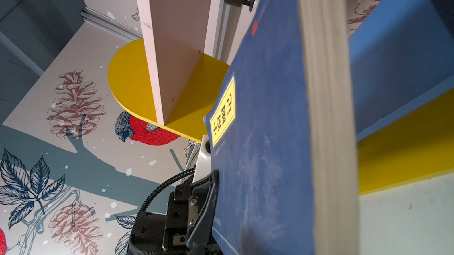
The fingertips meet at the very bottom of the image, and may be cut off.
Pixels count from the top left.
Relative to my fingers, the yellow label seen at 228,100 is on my left.
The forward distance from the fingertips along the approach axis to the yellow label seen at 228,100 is 87 mm.
